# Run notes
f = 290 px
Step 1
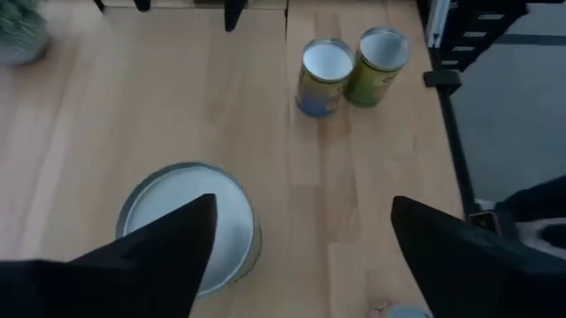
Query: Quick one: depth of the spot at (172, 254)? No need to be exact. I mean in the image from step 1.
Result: ~71mm
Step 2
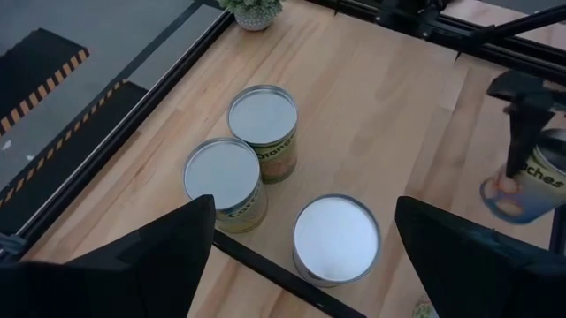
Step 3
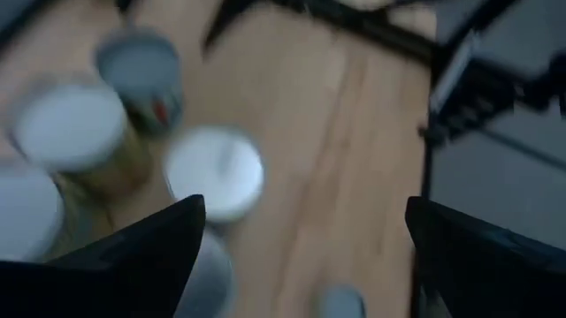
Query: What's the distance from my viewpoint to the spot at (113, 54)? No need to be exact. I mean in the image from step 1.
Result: ~288mm
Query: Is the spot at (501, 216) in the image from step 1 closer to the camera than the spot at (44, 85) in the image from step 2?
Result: yes
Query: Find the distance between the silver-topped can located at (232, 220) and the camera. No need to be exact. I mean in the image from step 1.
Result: ~149mm
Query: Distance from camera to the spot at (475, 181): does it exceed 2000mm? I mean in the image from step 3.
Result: no
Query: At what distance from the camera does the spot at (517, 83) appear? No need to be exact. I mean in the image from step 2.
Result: ~284mm
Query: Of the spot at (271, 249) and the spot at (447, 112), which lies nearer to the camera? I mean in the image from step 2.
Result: the spot at (271, 249)
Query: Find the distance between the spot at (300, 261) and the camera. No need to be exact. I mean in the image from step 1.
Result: ~368mm
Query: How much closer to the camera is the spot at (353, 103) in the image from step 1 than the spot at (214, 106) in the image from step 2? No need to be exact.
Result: 126mm
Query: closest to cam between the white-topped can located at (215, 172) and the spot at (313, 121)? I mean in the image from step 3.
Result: the white-topped can located at (215, 172)
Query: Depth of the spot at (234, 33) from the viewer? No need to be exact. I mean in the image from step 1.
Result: ~303mm
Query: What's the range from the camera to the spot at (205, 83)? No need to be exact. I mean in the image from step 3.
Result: ~501mm
